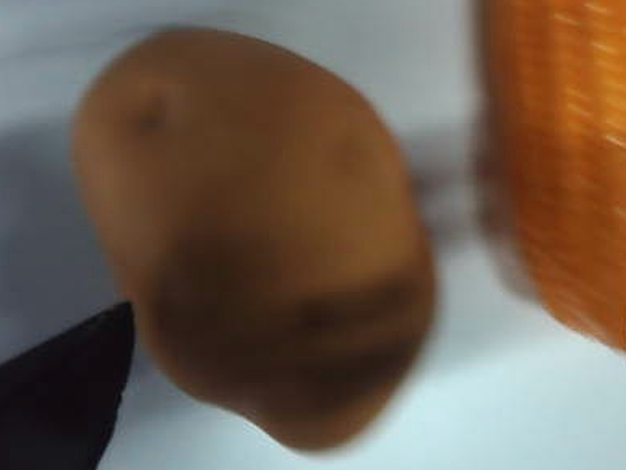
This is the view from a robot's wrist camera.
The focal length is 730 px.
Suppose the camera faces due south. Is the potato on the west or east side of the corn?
east
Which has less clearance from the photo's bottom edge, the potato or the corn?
the potato
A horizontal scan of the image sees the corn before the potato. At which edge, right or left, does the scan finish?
left
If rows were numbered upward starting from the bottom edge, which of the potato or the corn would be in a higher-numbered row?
the corn
